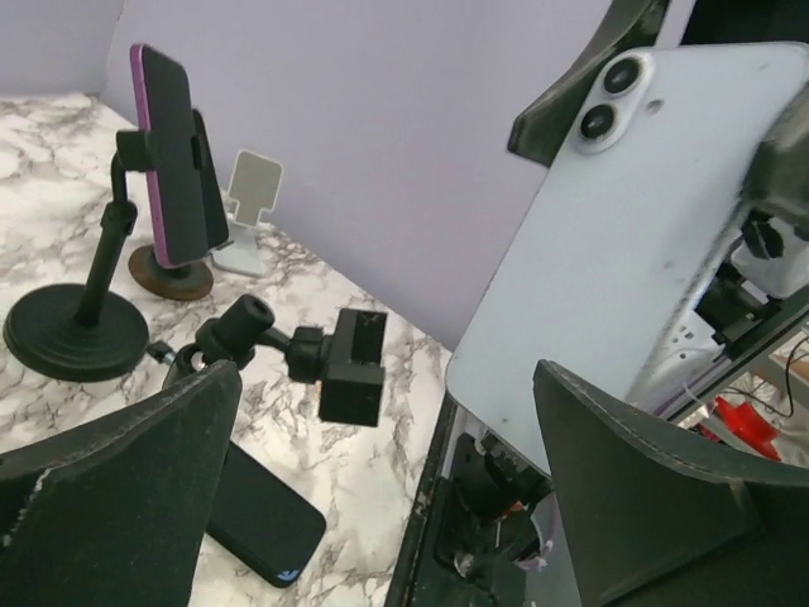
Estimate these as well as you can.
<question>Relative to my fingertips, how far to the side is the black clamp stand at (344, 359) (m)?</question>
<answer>0.02 metres left, roughly.</answer>
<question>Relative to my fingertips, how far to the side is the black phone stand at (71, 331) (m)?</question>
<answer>0.29 metres left, roughly.</answer>
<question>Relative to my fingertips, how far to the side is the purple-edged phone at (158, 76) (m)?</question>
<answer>0.16 metres left, roughly.</answer>
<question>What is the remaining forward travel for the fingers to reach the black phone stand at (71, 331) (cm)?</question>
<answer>About 18 centimetres.</answer>
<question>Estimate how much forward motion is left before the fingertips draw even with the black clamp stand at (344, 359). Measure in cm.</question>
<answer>3 centimetres from the fingertips.</answer>
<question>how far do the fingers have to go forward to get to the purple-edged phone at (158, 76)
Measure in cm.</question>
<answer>25 centimetres ahead.</answer>
